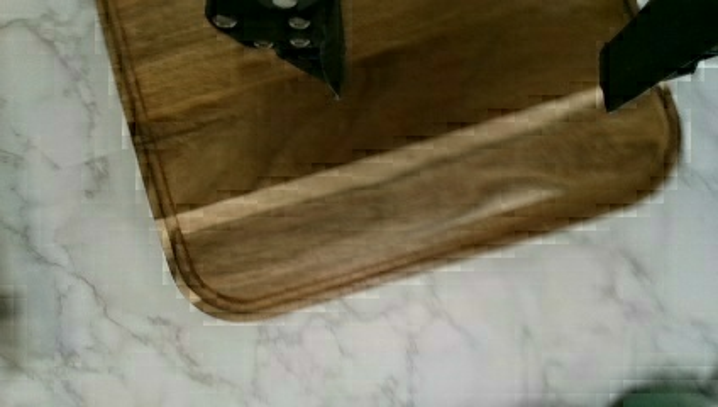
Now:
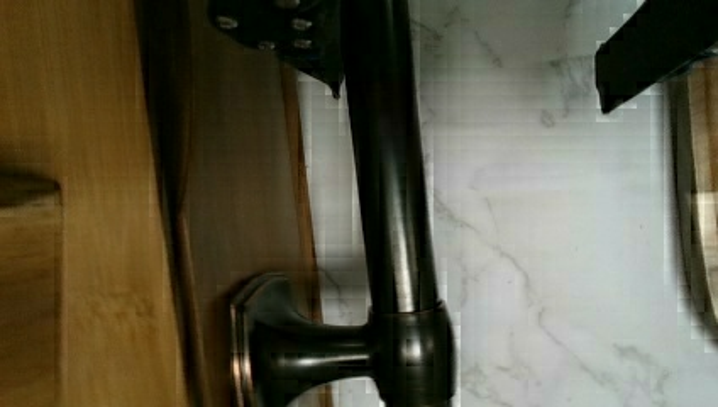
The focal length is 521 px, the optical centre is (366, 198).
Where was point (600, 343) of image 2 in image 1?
[140, 317]
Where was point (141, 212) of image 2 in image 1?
out of view
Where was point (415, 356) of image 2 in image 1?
out of view
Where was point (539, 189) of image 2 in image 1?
[91, 235]
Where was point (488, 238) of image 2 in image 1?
[67, 270]
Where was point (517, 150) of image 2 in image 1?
[75, 215]
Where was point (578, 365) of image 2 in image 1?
[131, 333]
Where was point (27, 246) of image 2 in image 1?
out of view
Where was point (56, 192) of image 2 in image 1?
out of view
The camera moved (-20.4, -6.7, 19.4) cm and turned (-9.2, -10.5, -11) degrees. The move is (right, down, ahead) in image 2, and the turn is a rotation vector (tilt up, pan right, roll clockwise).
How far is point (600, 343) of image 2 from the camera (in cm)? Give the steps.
In image 1: (140, 317)
Lens distortion: small
Corrected for the turn = (140, 317) rotated by (9.2, 10.5, 11) degrees = (239, 194)
Shift in x = 239 - 600 = -361 px
Pixels from centre = 239 - 366 = -127 px
Depth = (focal length * move right - pixels from centre * move ahead) / shift = (521 * (-20.4) - (-127) * 19.4) / (-361) = (-10628.4 - (-2463.8)) / (-361) = -8164.6 / (-361) = 22.6 cm
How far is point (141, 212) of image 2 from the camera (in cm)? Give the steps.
In image 1: out of view, so can't triangulate
Depth: about 12.0 cm
